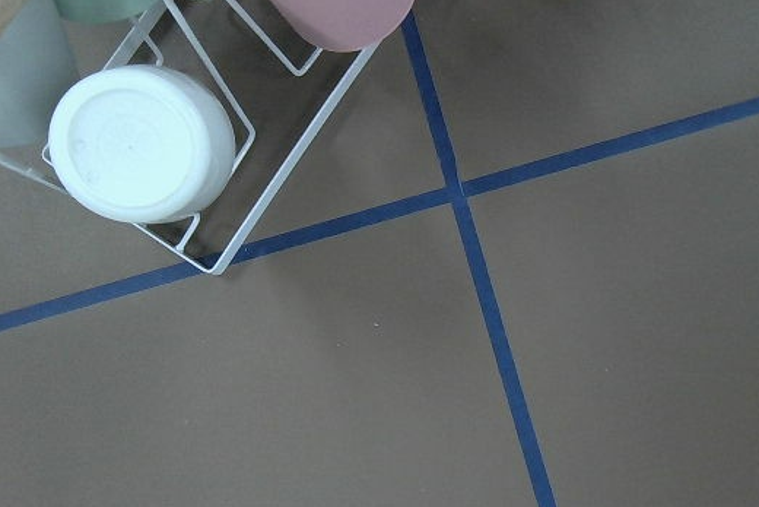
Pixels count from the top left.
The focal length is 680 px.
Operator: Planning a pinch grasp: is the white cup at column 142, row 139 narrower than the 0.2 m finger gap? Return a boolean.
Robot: True
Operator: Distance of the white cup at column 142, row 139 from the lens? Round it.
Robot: 0.25 m
